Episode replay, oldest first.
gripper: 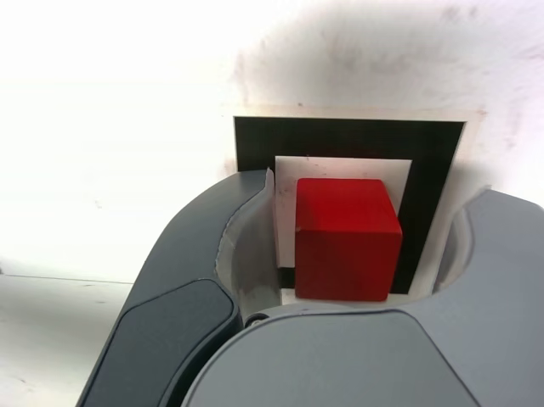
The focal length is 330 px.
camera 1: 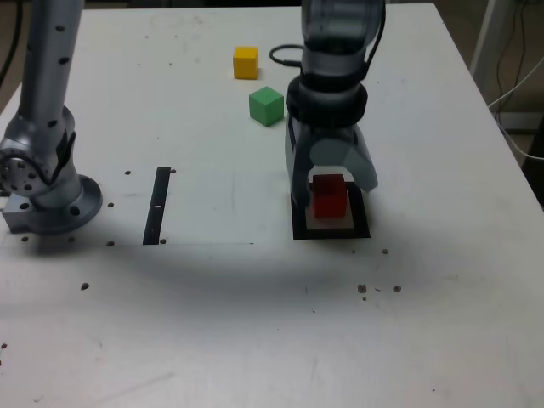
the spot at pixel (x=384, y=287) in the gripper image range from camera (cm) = 14
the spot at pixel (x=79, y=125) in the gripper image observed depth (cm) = 15
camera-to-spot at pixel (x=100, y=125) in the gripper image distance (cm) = 15
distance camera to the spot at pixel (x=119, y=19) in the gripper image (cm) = 13
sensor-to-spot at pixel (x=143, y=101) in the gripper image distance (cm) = 14
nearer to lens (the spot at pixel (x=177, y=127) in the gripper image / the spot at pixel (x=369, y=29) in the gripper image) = spot at pixel (x=369, y=29) in the gripper image
